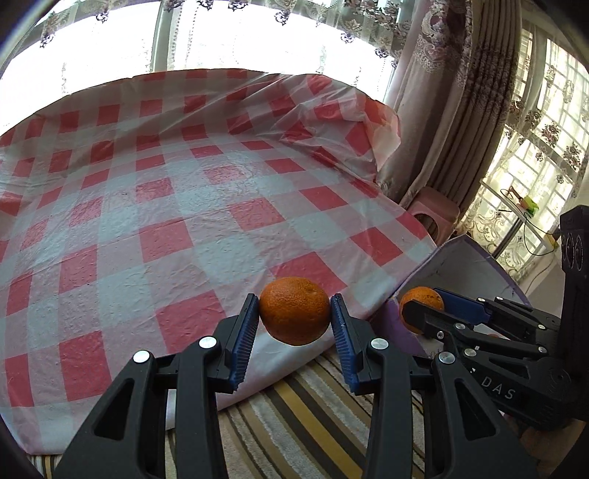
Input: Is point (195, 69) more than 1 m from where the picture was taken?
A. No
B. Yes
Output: A
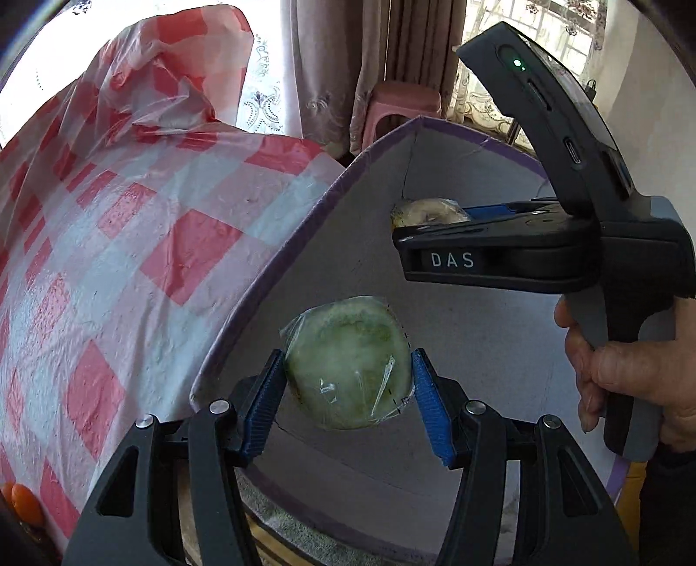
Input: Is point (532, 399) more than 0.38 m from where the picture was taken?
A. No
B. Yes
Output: A
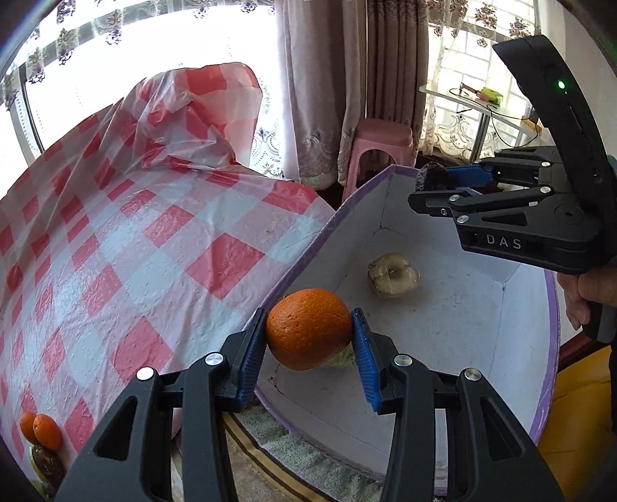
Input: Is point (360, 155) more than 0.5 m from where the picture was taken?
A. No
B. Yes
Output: B
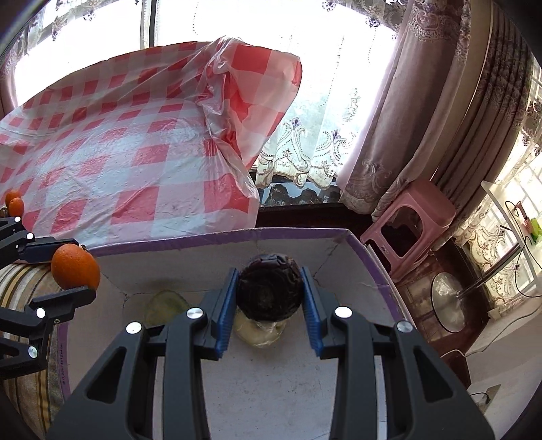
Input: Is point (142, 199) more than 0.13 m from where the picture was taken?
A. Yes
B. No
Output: A
